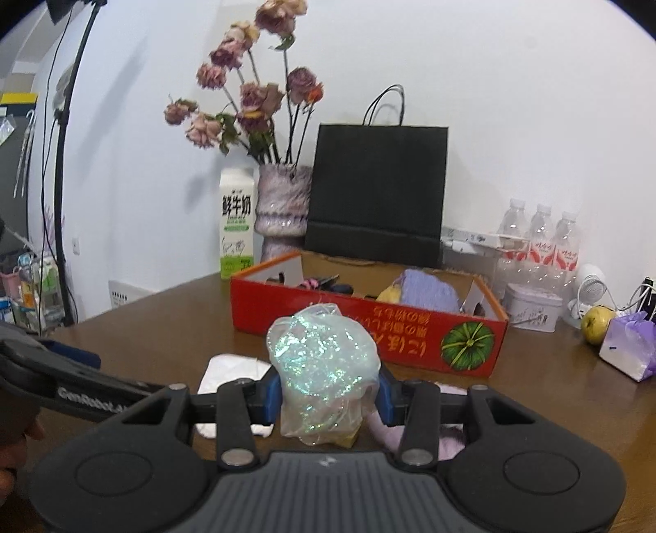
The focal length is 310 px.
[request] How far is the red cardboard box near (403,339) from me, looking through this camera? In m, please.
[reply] 0.316 m
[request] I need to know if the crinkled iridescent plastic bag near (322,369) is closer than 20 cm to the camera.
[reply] Yes
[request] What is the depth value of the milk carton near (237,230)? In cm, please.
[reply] 58.8 cm
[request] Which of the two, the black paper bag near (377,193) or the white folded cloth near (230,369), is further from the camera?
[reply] The black paper bag
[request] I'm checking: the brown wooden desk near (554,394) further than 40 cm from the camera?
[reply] No
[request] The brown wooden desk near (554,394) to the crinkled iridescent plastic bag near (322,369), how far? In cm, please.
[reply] 30.9 cm
